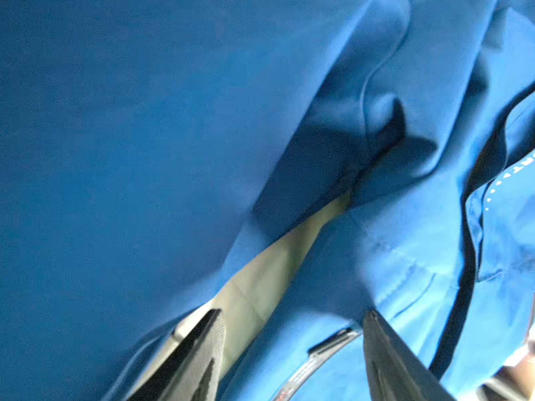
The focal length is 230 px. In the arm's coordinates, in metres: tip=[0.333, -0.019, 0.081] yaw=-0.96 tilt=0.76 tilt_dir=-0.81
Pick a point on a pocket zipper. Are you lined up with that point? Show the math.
Pocket zipper: pixel (319, 353)
Where the gripper would land, going straight down: (238, 271)
Offset right in the image ≈ 0.013 m
Offset up in the image ≈ -0.024 m
Image right, in the arm's axes = (cos(yaw), sin(yaw)) = (cos(-0.96), sin(-0.96)) = (0.574, -0.819)
Image up, in the arm's axes = (-sin(yaw), cos(yaw)) = (0.819, 0.574)
Move = offset right · image right + offset up · image up = 0.013 · (0.574, -0.819) + (-0.024) · (0.819, 0.574) = (-0.012, -0.024) m
Goal = tip + move = (0.333, -0.019) + (-0.012, -0.024) = (0.321, -0.043) m
Distance to move = √((-0.012)² + (-0.024)²) = 0.027 m
Lined up (within 0.02 m)? 0.027 ≥ 0.02, so no
